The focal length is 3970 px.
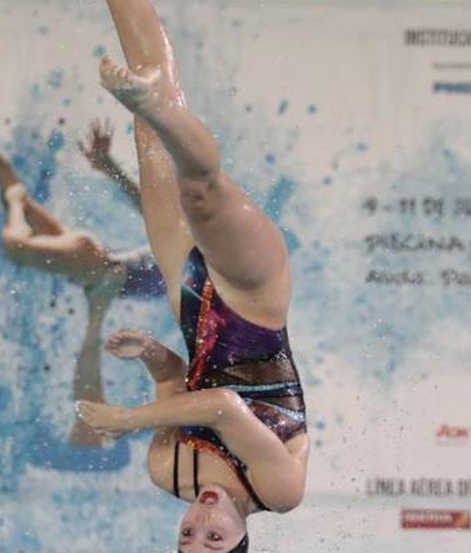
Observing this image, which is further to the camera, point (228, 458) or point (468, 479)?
point (468, 479)

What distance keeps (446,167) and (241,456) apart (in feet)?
26.7

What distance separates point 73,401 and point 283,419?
7360mm

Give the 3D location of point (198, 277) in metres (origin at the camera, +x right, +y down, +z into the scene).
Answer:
(-0.11, 0.00, 11.49)

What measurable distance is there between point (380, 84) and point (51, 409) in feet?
7.22

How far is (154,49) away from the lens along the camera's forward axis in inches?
443

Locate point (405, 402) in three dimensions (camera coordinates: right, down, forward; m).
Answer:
(0.80, 0.59, 18.65)

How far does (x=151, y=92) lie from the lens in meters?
10.2

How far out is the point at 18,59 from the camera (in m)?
18.9

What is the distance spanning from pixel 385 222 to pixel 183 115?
8467 millimetres

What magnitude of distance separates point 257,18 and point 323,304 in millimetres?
1399

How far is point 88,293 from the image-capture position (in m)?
18.7

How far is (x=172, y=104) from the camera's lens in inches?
407

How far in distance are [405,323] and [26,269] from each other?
1.81 m

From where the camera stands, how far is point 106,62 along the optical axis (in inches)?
391

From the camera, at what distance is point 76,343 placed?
736 inches

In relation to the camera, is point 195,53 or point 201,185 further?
point 195,53

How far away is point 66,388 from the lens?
18653mm

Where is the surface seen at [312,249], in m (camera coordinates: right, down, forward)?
(0.37, -0.13, 18.79)

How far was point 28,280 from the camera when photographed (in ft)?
61.5

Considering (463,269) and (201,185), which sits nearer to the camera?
(201,185)
